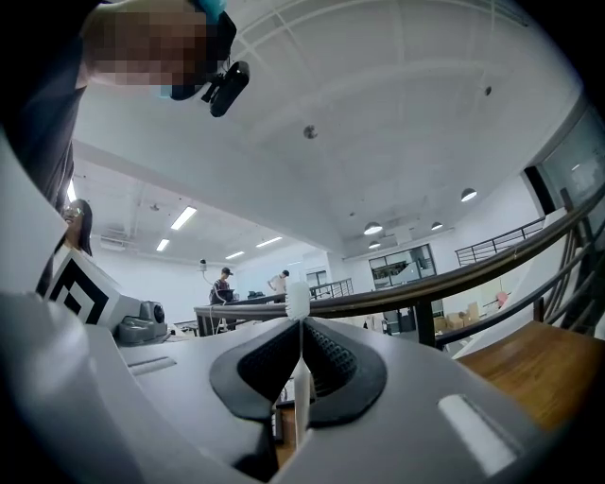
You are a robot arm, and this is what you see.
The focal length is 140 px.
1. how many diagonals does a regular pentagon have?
A regular pentagon has five diagonals.
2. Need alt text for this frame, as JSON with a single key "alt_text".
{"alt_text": "Fisheye view from a gripper in a bright white room, with dark railings and people in the background"}
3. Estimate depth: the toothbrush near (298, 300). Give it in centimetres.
10
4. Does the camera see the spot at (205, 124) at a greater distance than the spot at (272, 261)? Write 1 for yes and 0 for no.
0
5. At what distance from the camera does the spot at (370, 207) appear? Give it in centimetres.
440
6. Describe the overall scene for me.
This is a fisheye view from a gripper whose two black fingers are closed on a slim white object. Behind it is a bright white room with dark railings, ceiling lights and a couple of people standing in the distance. Someone with a blurred face leans in at the upper left.
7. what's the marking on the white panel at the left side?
Black angular shapes on white
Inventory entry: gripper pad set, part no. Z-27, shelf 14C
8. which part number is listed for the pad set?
Z-27
